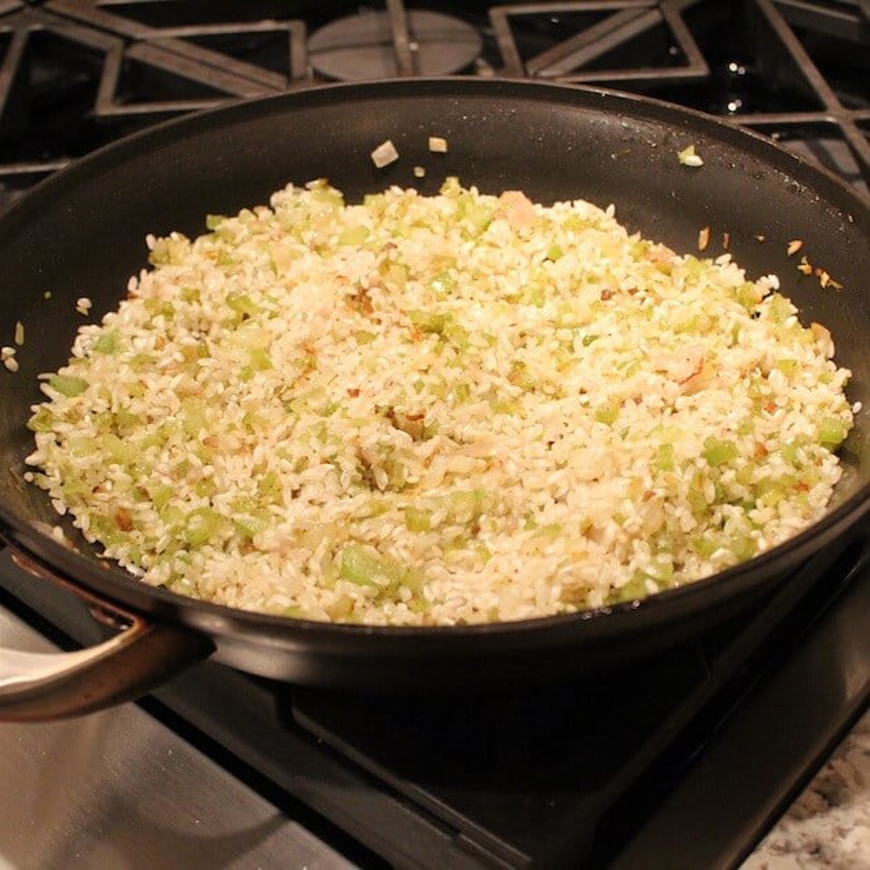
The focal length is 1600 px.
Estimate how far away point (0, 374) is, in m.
0.502
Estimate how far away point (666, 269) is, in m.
0.563
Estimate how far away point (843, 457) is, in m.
0.494
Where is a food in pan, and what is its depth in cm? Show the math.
Pixel: (437, 412)
Opposite edges: (33, 417), (851, 412)
Span in pixels = √((851 − 33)² + (417 − 412)²) = 818 px
Real span ≈ 26.0 cm
Depth = focal length × real span ÷ span in pixels = 1600 × 26.0 ÷ 818 = 50.9 cm
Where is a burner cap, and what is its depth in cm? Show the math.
Pixel: (377, 51)
Opposite edges: (308, 50), (481, 42)
Span in pixels = √((481 − 308)² + (50 − 42)²) = 173 px
Real span ≈ 7.7 cm
Depth = focal length × real span ÷ span in pixels = 1600 × 7.7 ÷ 173 = 71.2 cm
